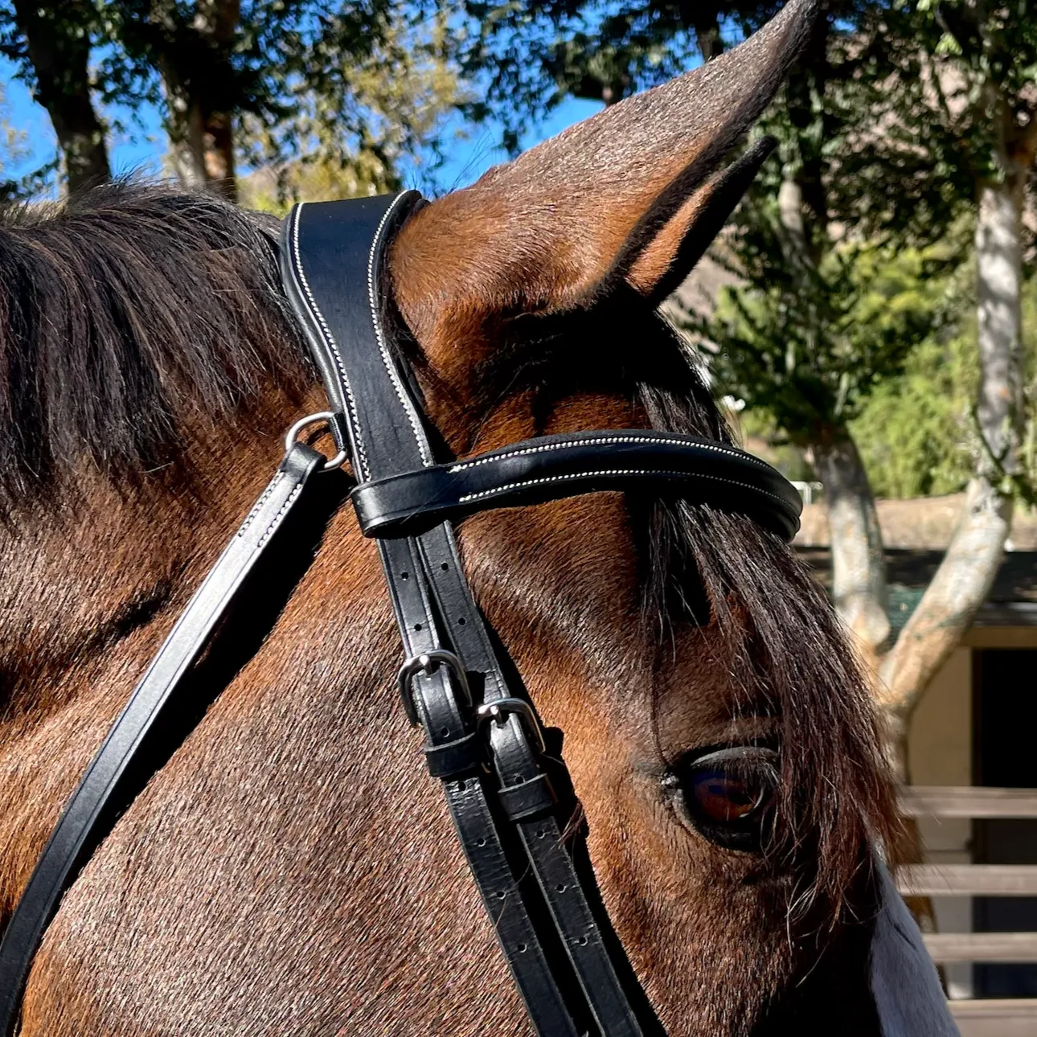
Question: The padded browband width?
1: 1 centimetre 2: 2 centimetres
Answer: 2

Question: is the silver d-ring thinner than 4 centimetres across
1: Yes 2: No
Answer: 1

